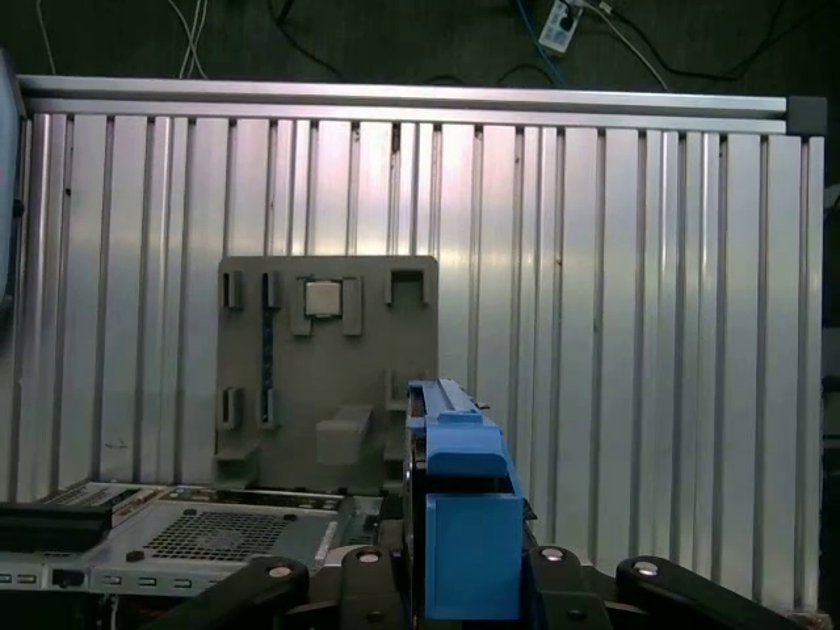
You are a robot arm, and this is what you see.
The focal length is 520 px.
How far does the disk at pixel (x=456, y=484) sit from the small square silver chip at pixel (x=322, y=301)? In millimetres, please. Reply in plain English.
Between the small square silver chip and the disk, the distance is 382 millimetres.

Need depth of the small square silver chip from the camera. In millimetres, please. Reply in plain English.
By my estimate, the small square silver chip is 484 millimetres from the camera.

To pick up the small square silver chip, how wide is it across? In millimetres, please. Reply in plain English.
The small square silver chip measures 32 millimetres across.

